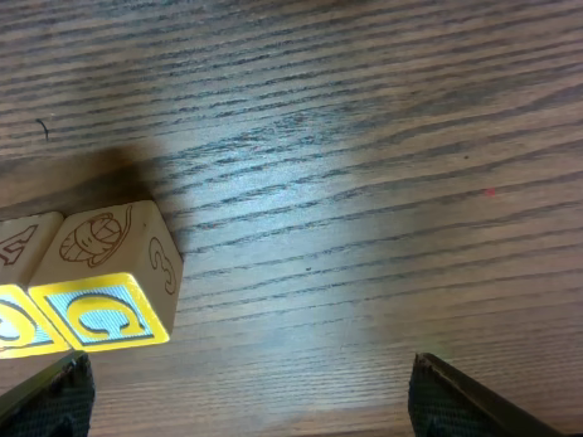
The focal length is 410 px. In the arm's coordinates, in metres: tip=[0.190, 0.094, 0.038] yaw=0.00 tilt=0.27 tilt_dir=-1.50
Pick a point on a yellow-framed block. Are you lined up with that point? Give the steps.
Yellow-framed block: at (97, 309)
Where the gripper would land: (247, 238)
Gap right in the picture: about -0.039 m
Gap up in the picture: about 0.001 m
Picture right, in the arm's axes = (cos(yaw), sin(yaw)) = (cos(0.00), sin(0.00)) = (1.000, 0.000)
Picture up, in the arm's axes = (-sin(yaw), cos(yaw)) = (0.000, 1.000)
Move = gap right * picture right + gap up * picture up = -0.039 * (1.000, 0.000) + 0.001 * (0.000, 1.000) = (-0.039, 0.001) m
Goal = tip + move = (0.190, 0.094) + (-0.039, 0.001) = (0.151, 0.095) m
Length of the move = sqrt((-0.039)^2 + 0.001^2) = 0.039 m
Lined up (within 0.02 m)? 0.039 >= 0.02, so no
